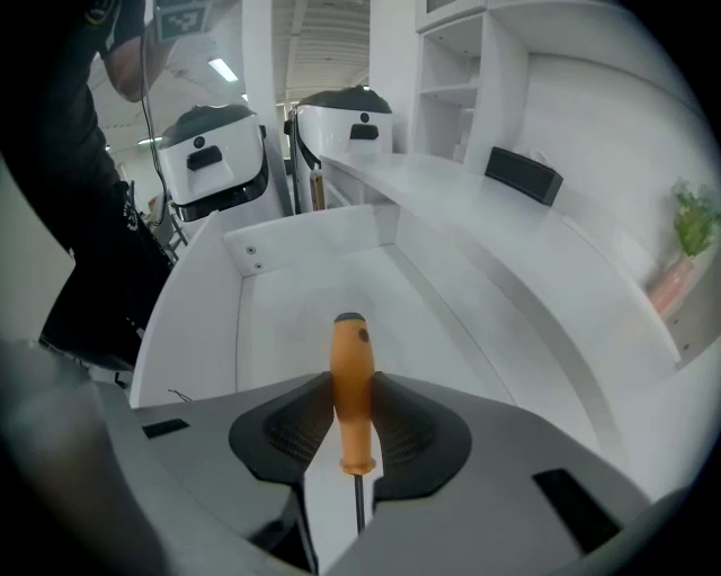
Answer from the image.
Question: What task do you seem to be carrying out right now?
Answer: I seem to be picking up a tool from an open white drawer or putting it into one.

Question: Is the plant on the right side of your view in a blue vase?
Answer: No, the vase holding the plant is pink, not blue.

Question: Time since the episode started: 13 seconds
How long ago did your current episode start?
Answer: The episode started 13 seconds ago.

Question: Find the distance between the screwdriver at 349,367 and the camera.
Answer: 9.9 cm, roughly.

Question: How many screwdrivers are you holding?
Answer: I'm holding one screwdriver.

